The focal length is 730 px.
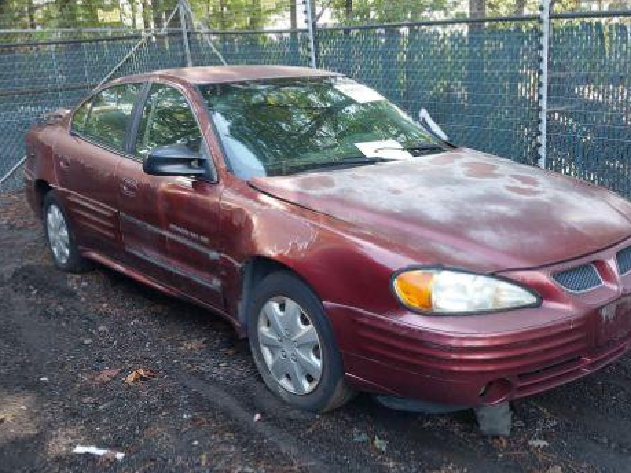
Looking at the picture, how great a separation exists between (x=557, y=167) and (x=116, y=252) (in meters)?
3.92

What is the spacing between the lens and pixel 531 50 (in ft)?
21.3

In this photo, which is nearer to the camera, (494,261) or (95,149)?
(494,261)

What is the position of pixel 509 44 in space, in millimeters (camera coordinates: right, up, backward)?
(1762, 1742, -6657)

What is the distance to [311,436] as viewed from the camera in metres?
3.46

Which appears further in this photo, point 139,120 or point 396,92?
point 396,92

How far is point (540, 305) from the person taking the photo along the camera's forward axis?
9.89ft

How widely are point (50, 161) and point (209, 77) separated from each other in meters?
1.82

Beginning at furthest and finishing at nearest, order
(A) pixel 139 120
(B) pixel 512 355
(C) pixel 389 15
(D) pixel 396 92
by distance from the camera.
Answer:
(C) pixel 389 15 → (D) pixel 396 92 → (A) pixel 139 120 → (B) pixel 512 355

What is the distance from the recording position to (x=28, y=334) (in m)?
4.95

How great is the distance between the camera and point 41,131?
6121 millimetres

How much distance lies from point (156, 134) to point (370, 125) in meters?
1.36

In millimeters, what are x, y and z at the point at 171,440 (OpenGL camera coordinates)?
(-686, -973, -3506)

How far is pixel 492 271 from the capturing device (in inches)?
118

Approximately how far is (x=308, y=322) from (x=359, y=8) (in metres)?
13.4

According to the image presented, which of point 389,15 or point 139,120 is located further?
point 389,15

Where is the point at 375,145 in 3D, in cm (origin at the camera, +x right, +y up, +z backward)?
(36, 55, -439)

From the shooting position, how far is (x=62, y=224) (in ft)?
19.4

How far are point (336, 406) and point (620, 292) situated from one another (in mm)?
1415

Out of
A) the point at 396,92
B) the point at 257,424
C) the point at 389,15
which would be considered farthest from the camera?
the point at 389,15

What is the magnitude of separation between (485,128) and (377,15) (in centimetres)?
881

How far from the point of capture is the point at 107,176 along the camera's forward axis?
5.00 meters

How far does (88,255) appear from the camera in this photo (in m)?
5.64
